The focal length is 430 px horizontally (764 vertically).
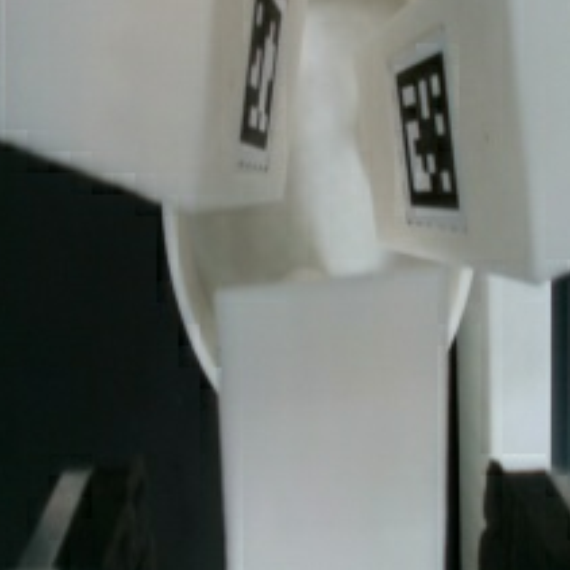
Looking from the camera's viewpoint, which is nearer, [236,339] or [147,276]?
[236,339]

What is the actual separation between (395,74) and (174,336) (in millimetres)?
103

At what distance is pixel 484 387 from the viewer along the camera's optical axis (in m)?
0.141

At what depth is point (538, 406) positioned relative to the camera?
137 mm

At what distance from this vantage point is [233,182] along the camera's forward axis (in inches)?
3.49

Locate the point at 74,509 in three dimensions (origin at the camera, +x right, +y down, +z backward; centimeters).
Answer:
(-3.5, 2.1, -7.3)

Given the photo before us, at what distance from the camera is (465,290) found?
0.133 meters

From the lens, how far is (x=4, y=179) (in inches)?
6.42

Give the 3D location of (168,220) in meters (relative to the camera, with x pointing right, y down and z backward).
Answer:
(-0.036, -0.011, -0.133)

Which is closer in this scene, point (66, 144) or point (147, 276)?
point (66, 144)

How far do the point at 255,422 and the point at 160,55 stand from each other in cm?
3.6

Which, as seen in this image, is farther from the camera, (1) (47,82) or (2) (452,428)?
(2) (452,428)

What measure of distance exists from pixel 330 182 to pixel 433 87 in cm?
6.6

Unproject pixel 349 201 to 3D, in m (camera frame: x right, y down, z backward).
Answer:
(0.024, -0.018, -0.158)

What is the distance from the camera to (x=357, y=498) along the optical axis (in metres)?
0.063

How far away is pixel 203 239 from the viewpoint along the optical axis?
15.1cm

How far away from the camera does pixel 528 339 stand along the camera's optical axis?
0.441 feet

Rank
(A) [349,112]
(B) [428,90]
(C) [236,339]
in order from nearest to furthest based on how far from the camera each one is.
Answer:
1. (C) [236,339]
2. (B) [428,90]
3. (A) [349,112]

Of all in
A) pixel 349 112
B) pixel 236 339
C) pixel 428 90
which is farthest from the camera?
pixel 349 112

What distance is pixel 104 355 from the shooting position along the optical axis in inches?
6.71

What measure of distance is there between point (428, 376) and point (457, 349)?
113mm
